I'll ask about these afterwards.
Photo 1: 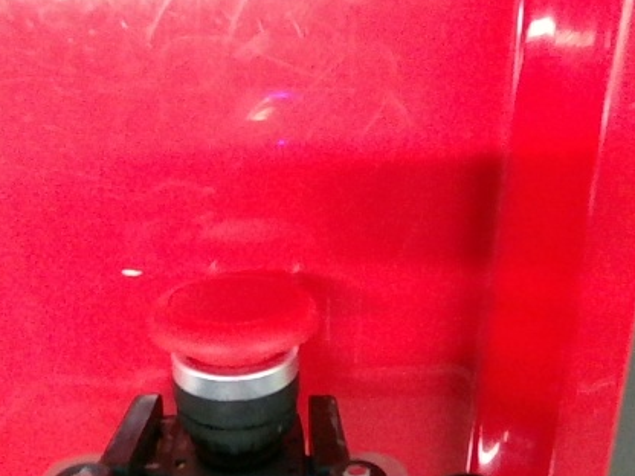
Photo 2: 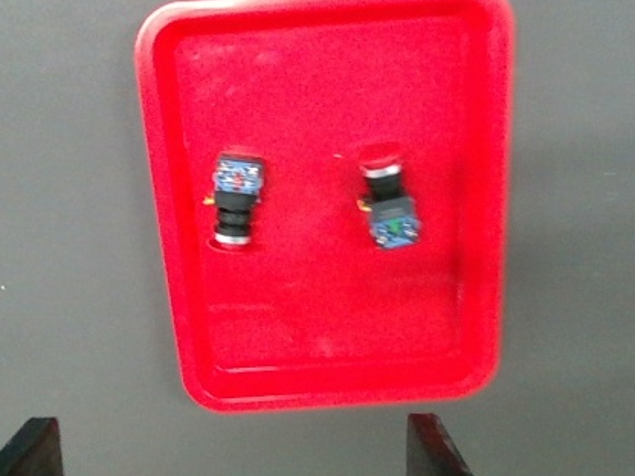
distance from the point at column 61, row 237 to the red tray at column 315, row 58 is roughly 25.0 cm
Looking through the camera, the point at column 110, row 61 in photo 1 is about 14.4 cm away.
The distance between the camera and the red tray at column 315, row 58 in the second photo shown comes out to 43.8 cm.
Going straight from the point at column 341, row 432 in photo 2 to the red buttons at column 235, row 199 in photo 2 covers 24.8 cm.
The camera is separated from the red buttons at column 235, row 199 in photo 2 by 44.8 cm.
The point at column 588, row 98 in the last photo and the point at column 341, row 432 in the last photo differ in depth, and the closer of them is the point at column 588, row 98 in the last photo.
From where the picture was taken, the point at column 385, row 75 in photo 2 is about 44.6 cm away.
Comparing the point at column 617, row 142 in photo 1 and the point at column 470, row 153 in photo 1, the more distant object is the point at column 470, row 153 in photo 1.
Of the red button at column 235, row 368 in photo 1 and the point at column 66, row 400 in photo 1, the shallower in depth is the red button at column 235, row 368 in photo 1.
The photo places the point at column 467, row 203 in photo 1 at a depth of 15.9 cm.
